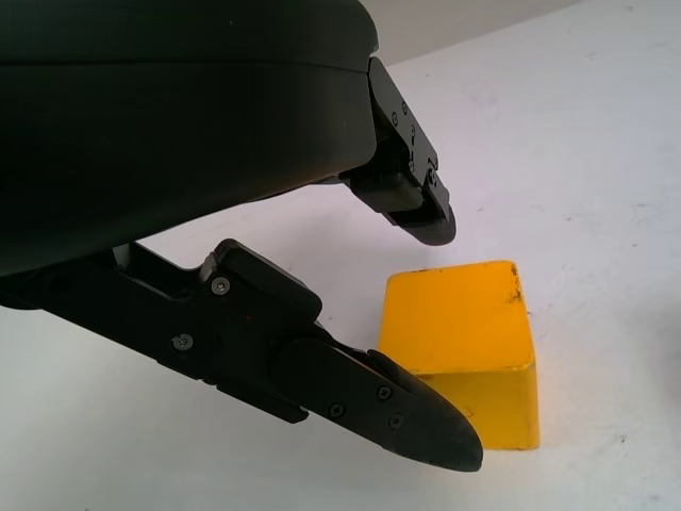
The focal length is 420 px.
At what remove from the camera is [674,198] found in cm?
19.0

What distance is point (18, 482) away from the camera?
7.68 inches

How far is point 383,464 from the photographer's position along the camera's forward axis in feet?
0.493

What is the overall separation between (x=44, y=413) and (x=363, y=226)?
0.204 m

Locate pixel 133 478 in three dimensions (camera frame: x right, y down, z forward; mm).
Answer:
(-88, 97, 177)

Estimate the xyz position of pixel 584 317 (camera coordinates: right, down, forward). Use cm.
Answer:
(9.6, 2.6, 16.2)

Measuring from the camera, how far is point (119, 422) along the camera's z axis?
0.203 metres

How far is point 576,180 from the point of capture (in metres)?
0.219

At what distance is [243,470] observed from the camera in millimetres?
165

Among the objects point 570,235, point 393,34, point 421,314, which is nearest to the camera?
point 421,314

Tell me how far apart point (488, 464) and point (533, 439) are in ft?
0.059

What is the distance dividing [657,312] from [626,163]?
0.100 m

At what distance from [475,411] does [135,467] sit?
0.487ft

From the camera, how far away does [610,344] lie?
0.499 feet

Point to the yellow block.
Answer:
[462, 331]

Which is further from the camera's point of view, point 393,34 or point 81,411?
point 393,34

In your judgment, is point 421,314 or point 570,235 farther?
point 570,235

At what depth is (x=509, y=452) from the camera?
0.139m
